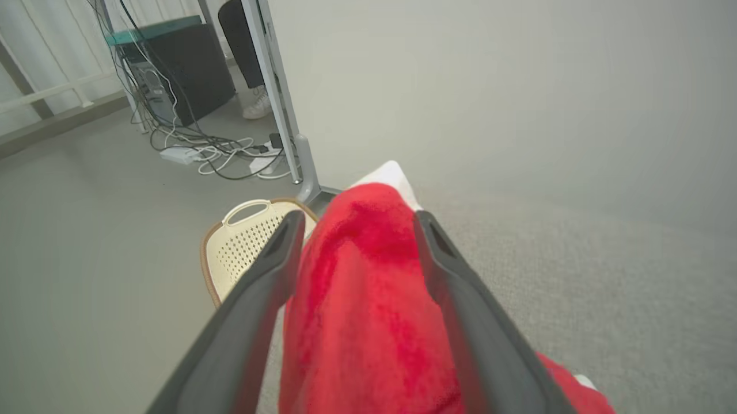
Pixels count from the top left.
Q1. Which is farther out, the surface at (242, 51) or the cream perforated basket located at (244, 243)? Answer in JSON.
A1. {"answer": "surface at (242, 51)"}

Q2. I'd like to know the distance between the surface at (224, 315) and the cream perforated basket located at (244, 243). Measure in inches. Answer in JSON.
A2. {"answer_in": 27.1}

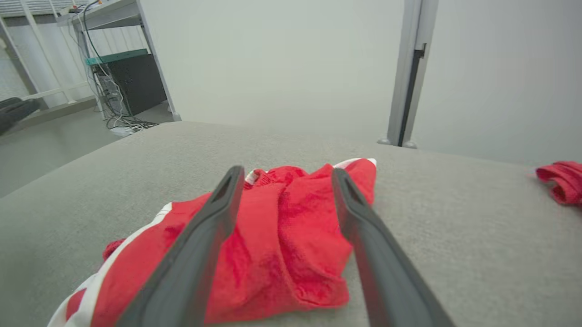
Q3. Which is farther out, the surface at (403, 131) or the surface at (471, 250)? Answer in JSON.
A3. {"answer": "surface at (403, 131)"}

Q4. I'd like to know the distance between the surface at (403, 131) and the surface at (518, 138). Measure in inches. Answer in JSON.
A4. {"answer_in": 10.0}

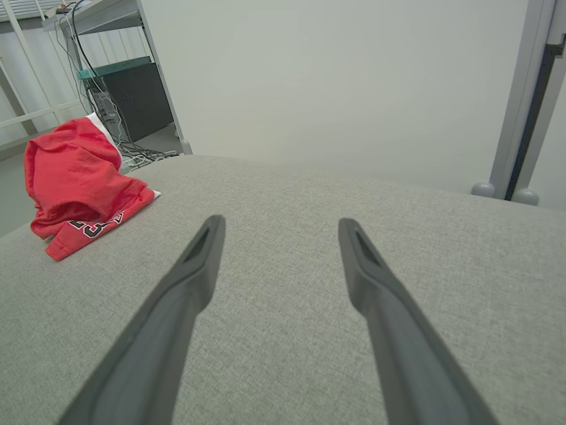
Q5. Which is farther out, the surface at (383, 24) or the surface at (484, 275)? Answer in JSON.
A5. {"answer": "surface at (383, 24)"}

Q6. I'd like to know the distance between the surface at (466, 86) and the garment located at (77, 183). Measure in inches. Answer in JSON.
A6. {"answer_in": 23.9}

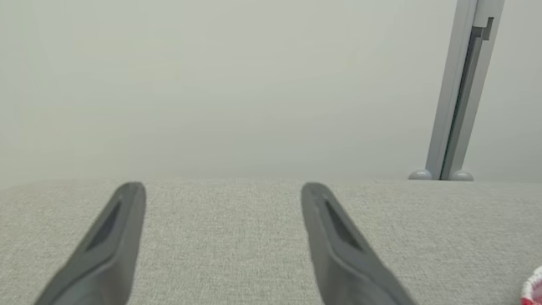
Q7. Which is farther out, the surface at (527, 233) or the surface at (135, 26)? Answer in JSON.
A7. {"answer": "surface at (135, 26)"}

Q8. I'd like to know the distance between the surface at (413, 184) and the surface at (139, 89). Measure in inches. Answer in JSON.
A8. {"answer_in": 18.8}

